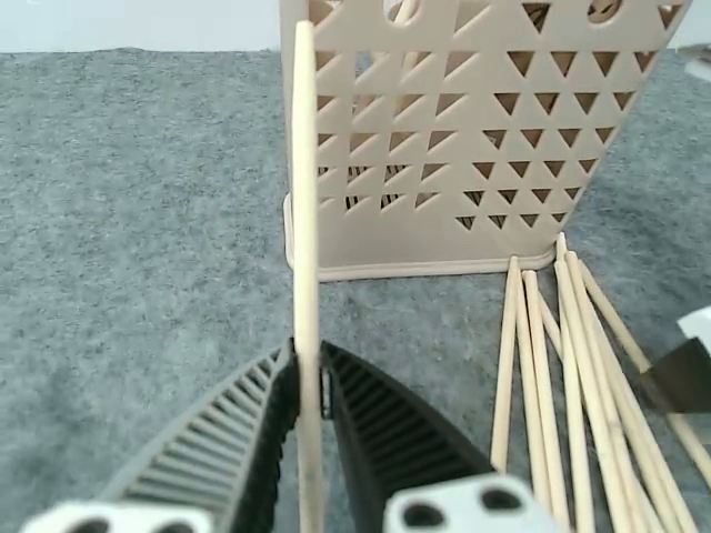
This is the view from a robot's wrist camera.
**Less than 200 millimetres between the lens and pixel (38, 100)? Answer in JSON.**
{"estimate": false}

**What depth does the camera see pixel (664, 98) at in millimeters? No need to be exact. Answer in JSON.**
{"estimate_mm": 392}

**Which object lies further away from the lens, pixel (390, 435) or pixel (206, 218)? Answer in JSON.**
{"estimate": "pixel (206, 218)"}

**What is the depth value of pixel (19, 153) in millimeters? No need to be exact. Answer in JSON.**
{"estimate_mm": 304}

